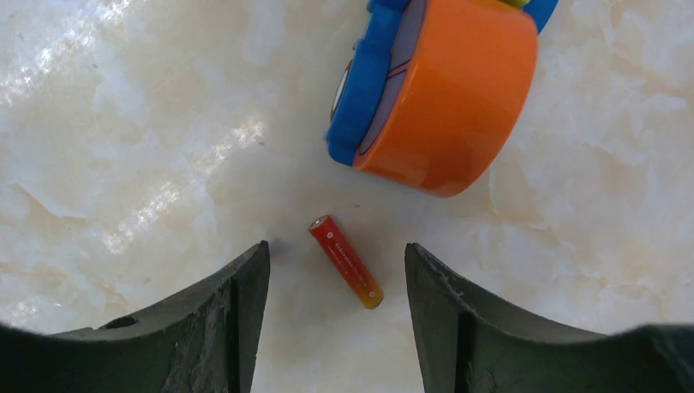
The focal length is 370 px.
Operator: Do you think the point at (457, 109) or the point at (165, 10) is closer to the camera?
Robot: The point at (457, 109) is the nearer one.
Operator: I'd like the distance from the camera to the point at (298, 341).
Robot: 16.3 cm, roughly.
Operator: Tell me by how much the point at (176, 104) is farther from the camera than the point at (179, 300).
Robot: Looks like 4.9 cm.
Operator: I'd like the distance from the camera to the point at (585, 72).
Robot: It's 15.5 cm away.
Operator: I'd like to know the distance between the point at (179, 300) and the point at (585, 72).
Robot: The distance is about 17.4 cm.
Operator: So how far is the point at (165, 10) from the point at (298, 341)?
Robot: ~14.1 cm
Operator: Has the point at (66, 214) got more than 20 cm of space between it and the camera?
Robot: no
